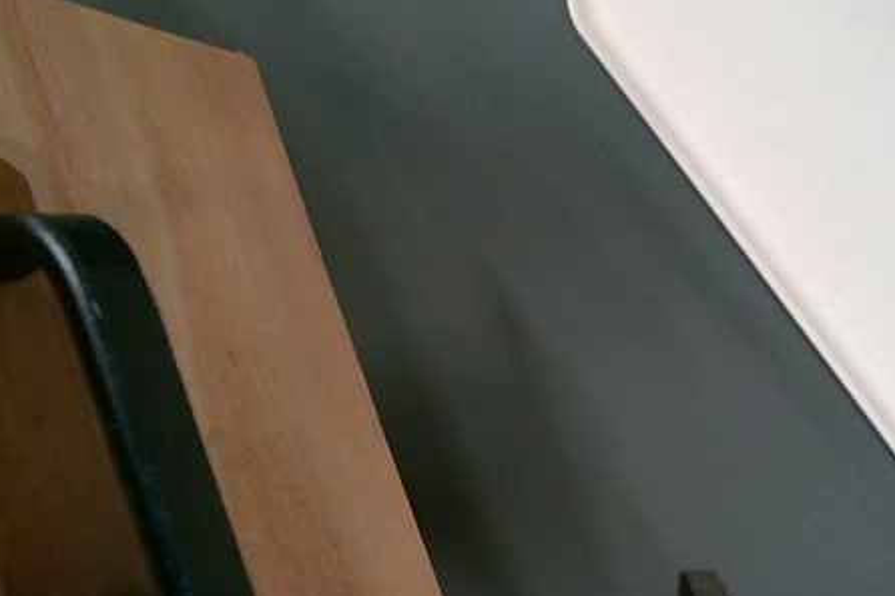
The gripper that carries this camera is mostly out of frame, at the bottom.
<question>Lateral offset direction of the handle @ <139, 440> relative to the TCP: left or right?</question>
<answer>Easy: left.</answer>
